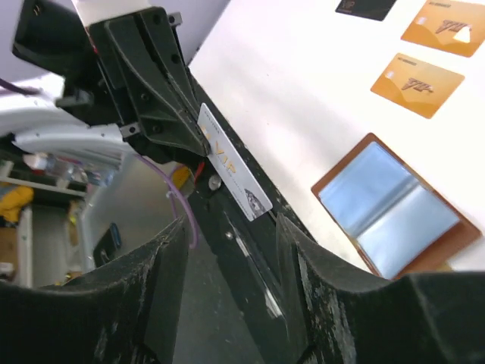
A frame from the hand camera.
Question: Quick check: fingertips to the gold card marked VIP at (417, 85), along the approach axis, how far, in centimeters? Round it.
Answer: 22 centimeters

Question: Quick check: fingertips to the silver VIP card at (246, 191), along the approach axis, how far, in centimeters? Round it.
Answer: 5 centimeters

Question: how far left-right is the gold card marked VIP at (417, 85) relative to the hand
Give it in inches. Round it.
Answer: right by 8 inches

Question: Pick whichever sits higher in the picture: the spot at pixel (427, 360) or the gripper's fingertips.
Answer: the gripper's fingertips

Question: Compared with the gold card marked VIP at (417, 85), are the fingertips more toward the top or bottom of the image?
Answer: bottom

